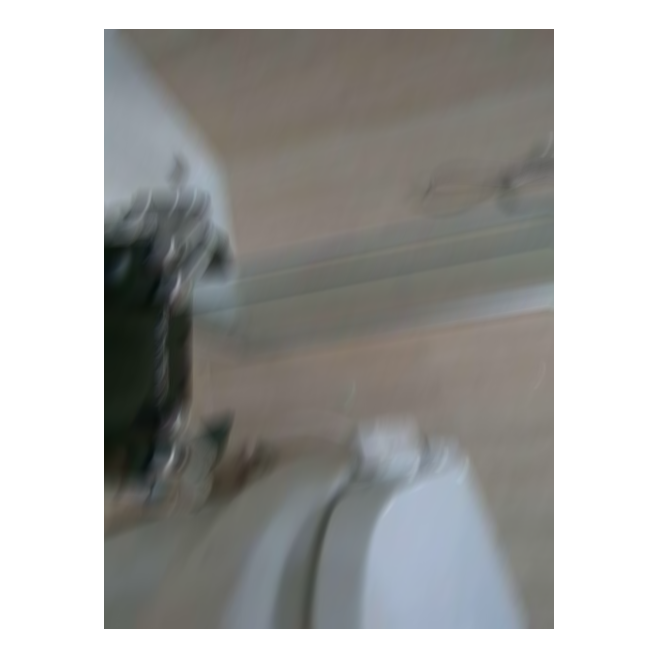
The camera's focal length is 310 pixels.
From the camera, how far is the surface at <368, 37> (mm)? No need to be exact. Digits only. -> 920
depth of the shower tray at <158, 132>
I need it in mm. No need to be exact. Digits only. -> 994
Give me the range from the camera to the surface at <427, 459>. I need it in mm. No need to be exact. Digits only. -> 689
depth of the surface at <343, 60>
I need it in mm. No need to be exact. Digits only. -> 967
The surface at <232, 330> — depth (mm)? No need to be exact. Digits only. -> 853
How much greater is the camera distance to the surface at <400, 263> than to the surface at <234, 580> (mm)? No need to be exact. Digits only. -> 317
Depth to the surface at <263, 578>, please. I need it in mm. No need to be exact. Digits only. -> 324
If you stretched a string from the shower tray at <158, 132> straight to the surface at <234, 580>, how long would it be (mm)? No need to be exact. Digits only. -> 1196
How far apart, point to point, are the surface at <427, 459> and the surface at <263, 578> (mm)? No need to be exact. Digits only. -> 429
